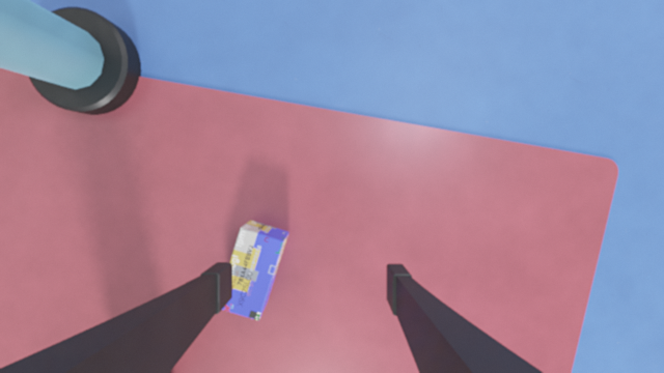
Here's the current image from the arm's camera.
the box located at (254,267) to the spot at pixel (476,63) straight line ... 11.1 inches
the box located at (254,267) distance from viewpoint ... 10.0 inches
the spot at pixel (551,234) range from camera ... 11.6 inches
